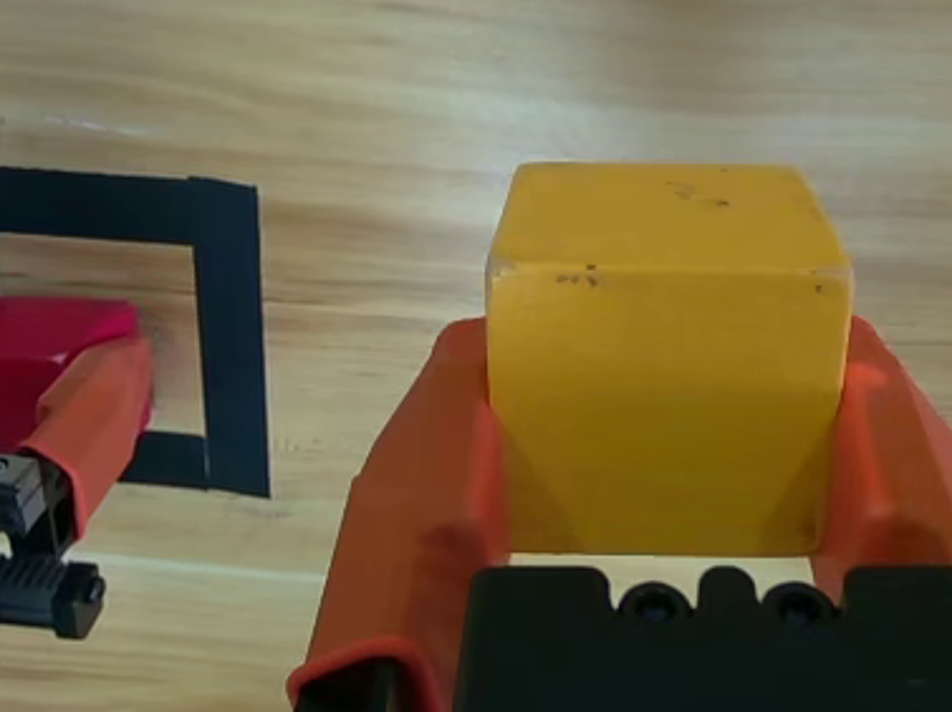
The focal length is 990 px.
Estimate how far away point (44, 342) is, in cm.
26.0
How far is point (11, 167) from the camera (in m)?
0.28
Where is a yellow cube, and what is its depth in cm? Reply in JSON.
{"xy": [667, 301], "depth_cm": 11.1}
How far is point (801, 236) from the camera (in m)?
0.12
